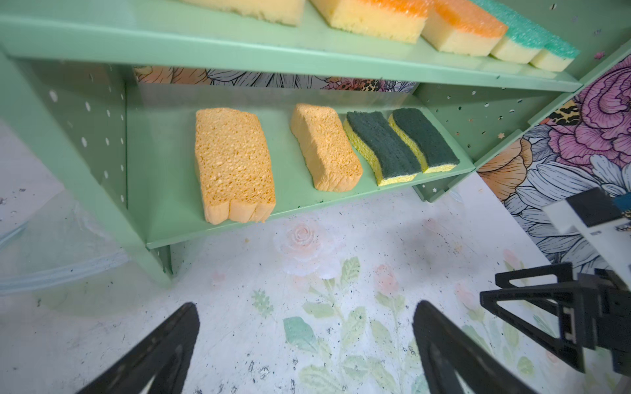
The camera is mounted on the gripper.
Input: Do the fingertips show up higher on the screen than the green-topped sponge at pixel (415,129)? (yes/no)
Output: No.
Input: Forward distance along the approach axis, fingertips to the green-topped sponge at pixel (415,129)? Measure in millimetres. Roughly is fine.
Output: 285
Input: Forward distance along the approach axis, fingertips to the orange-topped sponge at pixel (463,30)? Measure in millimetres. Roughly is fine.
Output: 121
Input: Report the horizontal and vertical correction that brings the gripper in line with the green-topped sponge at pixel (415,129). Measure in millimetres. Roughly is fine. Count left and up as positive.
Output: [-172, 12]
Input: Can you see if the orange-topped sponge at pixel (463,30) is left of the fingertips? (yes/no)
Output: No.
